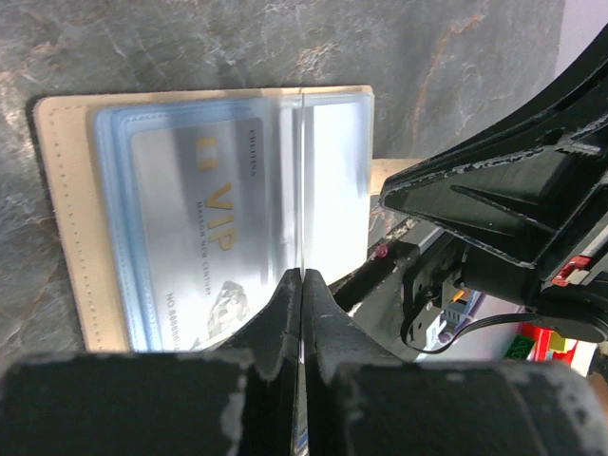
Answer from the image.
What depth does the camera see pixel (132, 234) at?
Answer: 140 mm.
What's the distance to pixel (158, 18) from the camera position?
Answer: 131 mm.
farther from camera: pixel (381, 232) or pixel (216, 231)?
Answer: Pixel (381, 232).
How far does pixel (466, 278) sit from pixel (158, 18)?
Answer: 315 mm.
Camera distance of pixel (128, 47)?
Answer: 127 mm.
